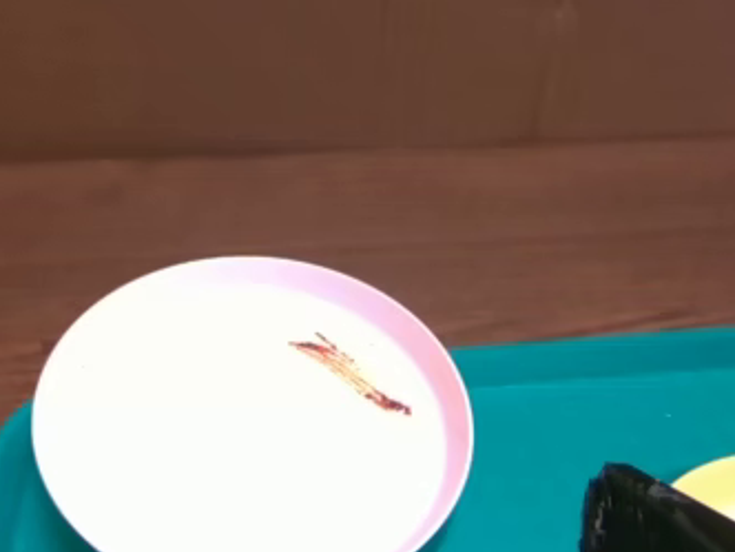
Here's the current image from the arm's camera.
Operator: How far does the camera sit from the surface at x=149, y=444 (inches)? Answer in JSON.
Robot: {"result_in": 12.1}
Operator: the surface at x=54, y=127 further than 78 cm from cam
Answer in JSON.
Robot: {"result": false}
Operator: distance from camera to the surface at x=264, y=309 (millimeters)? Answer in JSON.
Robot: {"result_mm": 365}
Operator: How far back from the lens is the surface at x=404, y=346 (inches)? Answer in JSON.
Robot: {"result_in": 13.8}
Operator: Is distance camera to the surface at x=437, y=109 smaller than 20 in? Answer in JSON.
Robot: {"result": false}
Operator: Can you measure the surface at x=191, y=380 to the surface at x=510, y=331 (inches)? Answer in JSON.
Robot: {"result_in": 7.3}
